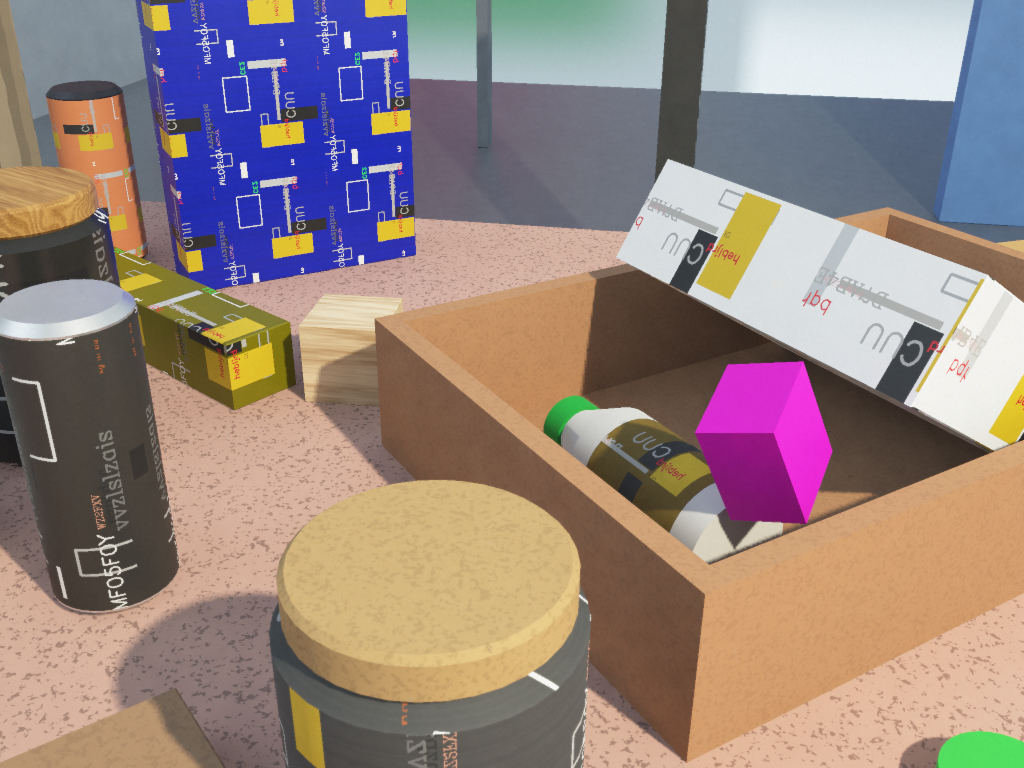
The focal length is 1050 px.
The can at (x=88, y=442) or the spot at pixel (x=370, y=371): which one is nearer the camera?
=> Of the can at (x=88, y=442) and the spot at pixel (x=370, y=371), the lower depth value goes to the can at (x=88, y=442).
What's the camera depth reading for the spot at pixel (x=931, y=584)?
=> Relative to the camera, the spot at pixel (x=931, y=584) sits at a depth of 16.3 inches.
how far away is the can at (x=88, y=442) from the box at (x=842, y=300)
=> The Euclidean distance from the box at (x=842, y=300) to the can at (x=88, y=442) measures 12.5 inches.
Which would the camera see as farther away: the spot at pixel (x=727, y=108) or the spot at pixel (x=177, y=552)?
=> Of the spot at pixel (x=727, y=108) and the spot at pixel (x=177, y=552), the one with the larger depth is the spot at pixel (x=727, y=108).
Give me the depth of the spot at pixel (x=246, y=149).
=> In this image, the depth of the spot at pixel (x=246, y=149) is roughly 29.1 inches.
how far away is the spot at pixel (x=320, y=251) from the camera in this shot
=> The depth of the spot at pixel (x=320, y=251) is 31.4 inches.
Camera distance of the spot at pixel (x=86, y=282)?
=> The scene depth at the spot at pixel (x=86, y=282) is 16.5 inches.
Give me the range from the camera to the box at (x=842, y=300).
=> The range from the camera to the box at (x=842, y=300) is 17.9 inches.
